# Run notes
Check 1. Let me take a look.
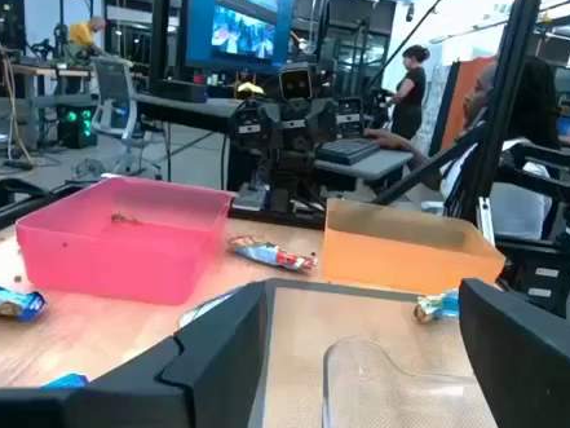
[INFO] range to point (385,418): 0.33 metres
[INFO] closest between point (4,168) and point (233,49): point (233,49)
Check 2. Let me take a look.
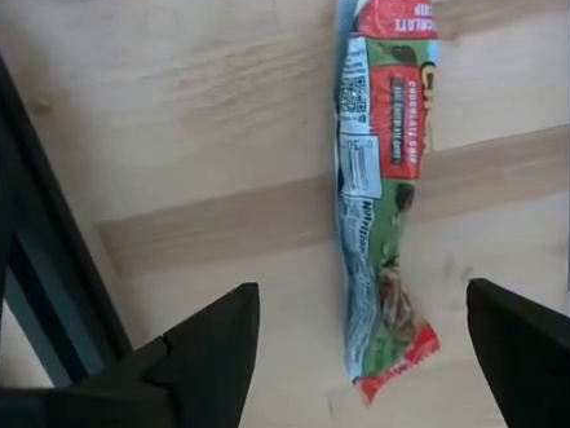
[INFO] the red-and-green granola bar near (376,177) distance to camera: 0.12 metres
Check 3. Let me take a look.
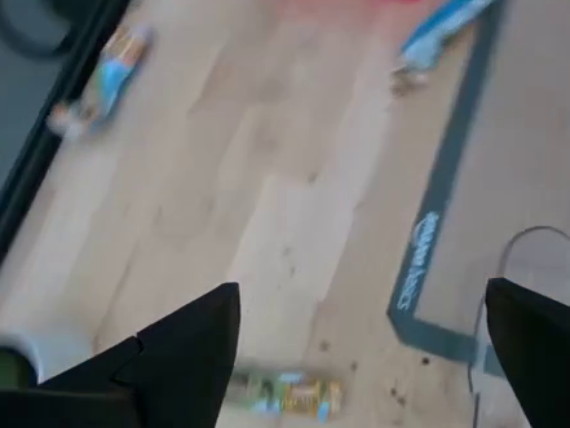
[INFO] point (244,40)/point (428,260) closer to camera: point (428,260)
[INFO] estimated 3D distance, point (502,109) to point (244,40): 0.27 metres
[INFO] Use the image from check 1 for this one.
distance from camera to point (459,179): 0.79 metres
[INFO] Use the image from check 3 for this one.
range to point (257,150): 0.41 metres
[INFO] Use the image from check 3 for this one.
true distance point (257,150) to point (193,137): 0.07 metres
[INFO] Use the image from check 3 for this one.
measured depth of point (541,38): 0.40 metres
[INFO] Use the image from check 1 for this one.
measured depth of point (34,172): 3.67 metres
